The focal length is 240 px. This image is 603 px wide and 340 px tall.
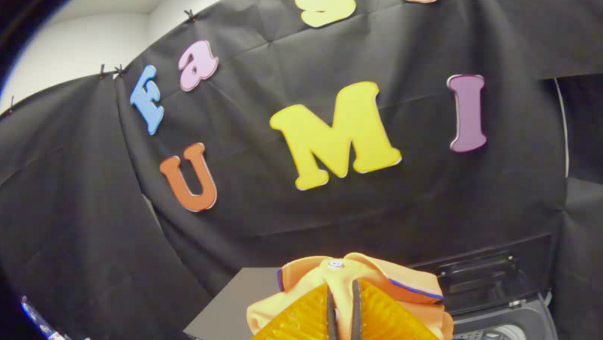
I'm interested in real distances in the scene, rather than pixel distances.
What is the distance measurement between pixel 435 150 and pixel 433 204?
0.698ft

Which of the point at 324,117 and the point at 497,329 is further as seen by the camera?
the point at 324,117

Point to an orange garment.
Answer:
(377, 282)

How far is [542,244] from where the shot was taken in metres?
0.30

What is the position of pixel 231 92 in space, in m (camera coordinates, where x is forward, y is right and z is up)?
(0.835, -0.270, 0.330)

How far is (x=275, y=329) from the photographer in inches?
3.26

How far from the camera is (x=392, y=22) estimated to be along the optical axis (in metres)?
0.60

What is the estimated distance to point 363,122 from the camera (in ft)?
2.33

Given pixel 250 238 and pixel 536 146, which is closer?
pixel 536 146

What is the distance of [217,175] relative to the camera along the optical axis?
939 mm

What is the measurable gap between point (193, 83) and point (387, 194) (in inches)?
35.68

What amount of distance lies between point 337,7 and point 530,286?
1109mm

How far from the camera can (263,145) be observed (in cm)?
83.9

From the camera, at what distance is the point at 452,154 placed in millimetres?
658

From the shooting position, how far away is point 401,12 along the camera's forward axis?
57.3 centimetres

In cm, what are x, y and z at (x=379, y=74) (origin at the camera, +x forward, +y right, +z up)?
(66.1, 22.4, 33.9)

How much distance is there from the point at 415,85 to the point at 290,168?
1.691ft

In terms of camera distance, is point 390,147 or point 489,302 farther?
point 390,147
